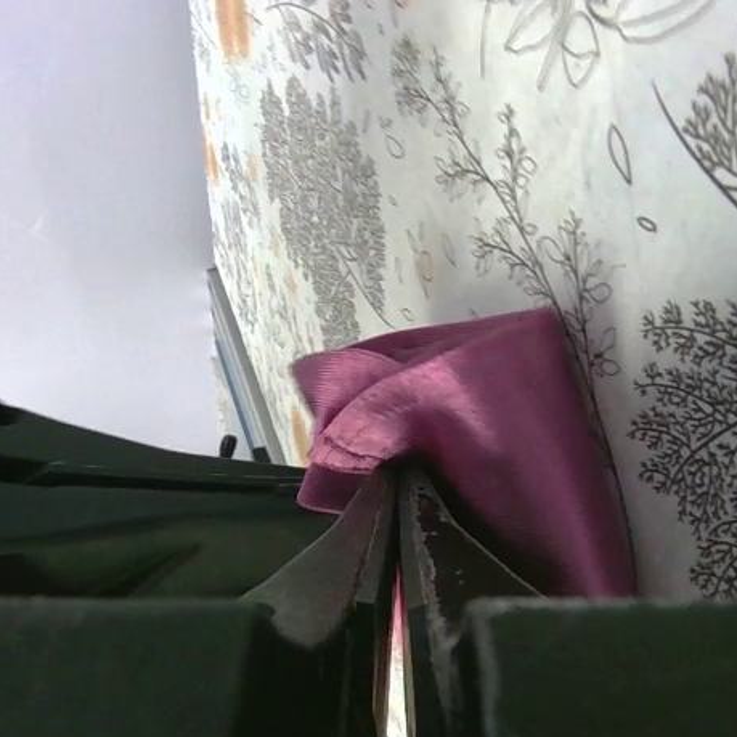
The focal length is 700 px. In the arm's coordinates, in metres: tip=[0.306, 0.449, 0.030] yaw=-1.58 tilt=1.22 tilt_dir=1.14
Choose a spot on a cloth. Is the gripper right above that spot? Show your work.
Cloth: pixel (453, 394)
Spot straight below the gripper: (397, 478)
Error right in the picture ≈ 0.021 m
Error up in the picture ≈ 0.029 m
Picture right, in the arm's axes = (cos(yaw), sin(yaw)) = (cos(-1.58), sin(-1.58)) = (-0.009, -1.000)
Picture up, in the arm's axes = (-sin(yaw), cos(yaw)) = (1.000, -0.009)
Move = error right × picture right + error up × picture up = 0.021 × (-0.009, -1.000) + 0.029 × (1.000, -0.009) = (0.029, -0.021) m
Goal = tip + move = (0.306, 0.449) + (0.029, -0.021) = (0.335, 0.428) m
Length of the move = √(0.029² + (-0.021)²) = 0.036 m
Lined up (within 0.02 m)? 0.036 ≥ 0.02, so no
